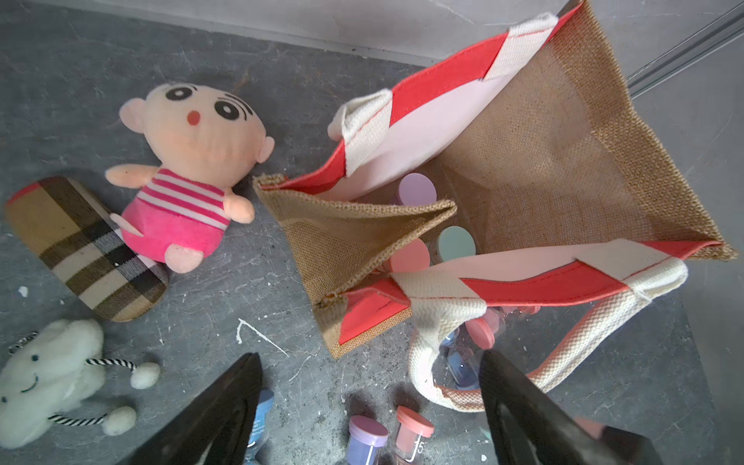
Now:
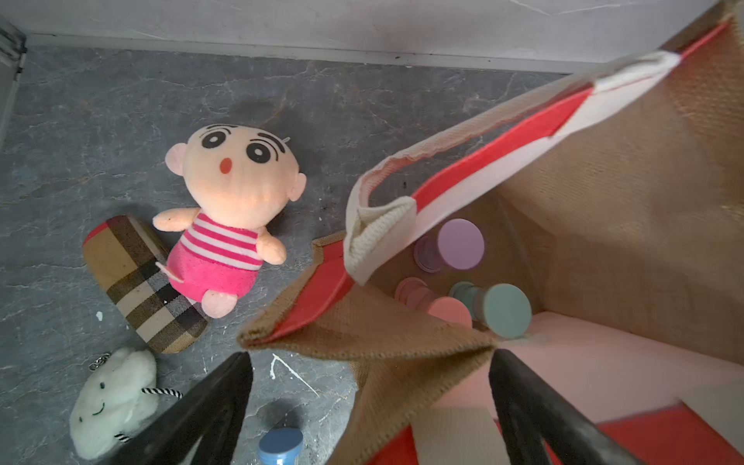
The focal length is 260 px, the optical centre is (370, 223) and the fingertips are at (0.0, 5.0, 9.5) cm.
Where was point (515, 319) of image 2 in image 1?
[463, 250]
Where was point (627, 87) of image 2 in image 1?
[529, 36]
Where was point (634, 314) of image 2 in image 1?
[547, 237]
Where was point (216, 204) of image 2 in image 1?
[182, 156]
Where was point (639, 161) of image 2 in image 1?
[542, 112]
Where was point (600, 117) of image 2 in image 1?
[514, 67]
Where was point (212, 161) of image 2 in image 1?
[178, 112]
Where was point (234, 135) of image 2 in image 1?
[200, 91]
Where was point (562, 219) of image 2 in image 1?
[494, 174]
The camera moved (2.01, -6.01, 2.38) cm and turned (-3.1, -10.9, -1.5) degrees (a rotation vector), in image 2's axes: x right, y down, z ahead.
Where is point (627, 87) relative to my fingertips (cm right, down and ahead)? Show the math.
Match in image 1: (529, 36)
Lens distortion: small, but non-square pixels can throw off triangulation
Estimated depth ≈ 11.2 cm
Right of the camera ≈ 11.1 cm
Down from the camera ≈ -5.5 cm
From the fingertips = (right, down, depth) - fingertips = (11.1, -5.5, 11.2) - (0.0, 5.0, 9.5) = (11.1, -10.5, 1.7) cm
Between the fingers? no
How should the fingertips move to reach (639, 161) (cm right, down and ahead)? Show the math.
Match in image 1: (542, 112)
Lens distortion: small, but non-square pixels can throw off triangulation
Estimated depth ≈ 16.5 cm
Right of the camera ≈ 17.1 cm
Down from the camera ≈ -3.7 cm
From the fingertips = (right, down, depth) - fingertips = (17.1, -3.7, 16.5) - (0.0, 5.0, 9.5) = (17.1, -8.7, 7.0) cm
Between the fingers? no
